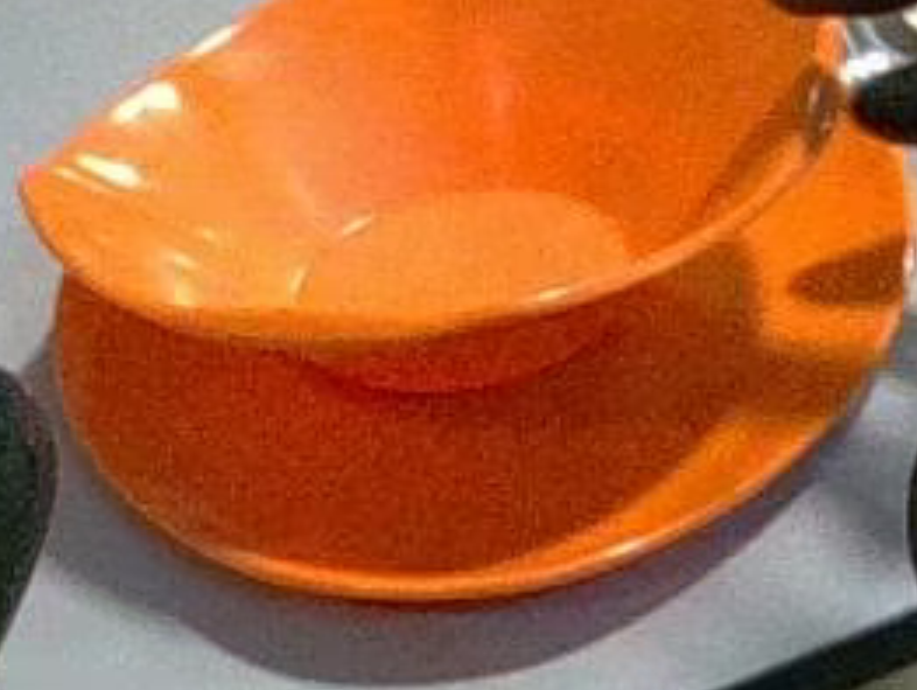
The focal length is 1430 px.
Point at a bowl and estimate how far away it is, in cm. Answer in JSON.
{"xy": [418, 180], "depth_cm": 39.2}
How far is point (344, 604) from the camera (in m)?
0.288
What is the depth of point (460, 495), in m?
0.299
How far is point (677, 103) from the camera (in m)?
0.359
